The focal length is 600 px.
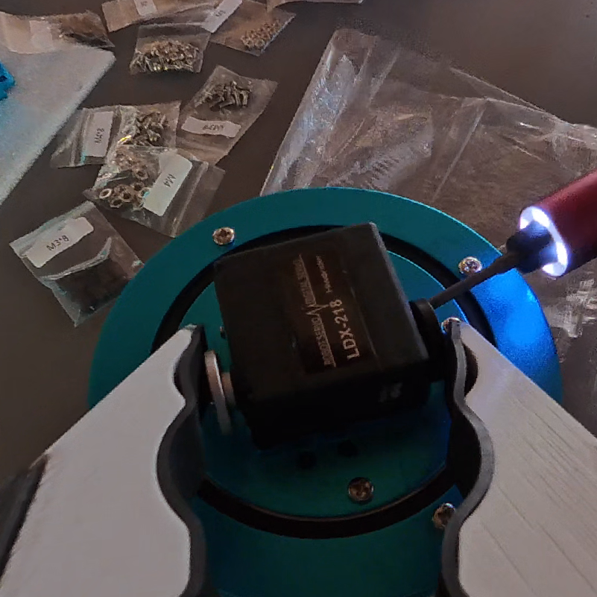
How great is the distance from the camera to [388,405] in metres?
0.134

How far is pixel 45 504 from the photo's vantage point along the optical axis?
82 mm

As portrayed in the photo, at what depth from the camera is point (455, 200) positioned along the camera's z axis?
0.280 m

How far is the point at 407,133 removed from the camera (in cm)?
30.6

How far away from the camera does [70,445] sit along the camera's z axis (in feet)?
0.309

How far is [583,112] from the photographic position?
30.7cm

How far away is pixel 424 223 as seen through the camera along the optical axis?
174mm
